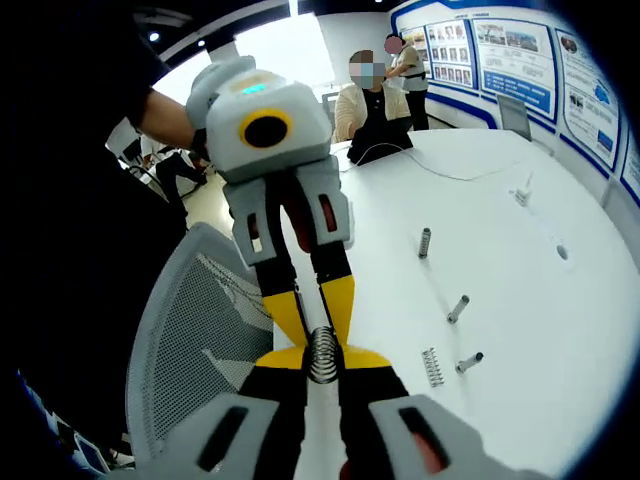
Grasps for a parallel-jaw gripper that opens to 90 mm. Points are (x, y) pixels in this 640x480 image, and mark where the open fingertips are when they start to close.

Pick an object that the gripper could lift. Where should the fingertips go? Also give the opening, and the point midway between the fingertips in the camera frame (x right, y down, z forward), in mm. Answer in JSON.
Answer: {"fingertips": [[412, 243], [436, 246]], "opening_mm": 39, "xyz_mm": [155, -4, 299]}

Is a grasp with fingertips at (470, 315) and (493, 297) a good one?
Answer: No

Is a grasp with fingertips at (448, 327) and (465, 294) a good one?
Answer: Yes

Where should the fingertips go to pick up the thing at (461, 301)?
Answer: [[444, 296], [472, 323]]

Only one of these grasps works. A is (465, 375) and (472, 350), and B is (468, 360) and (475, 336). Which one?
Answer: A

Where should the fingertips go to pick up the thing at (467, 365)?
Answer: [[457, 358], [479, 365]]

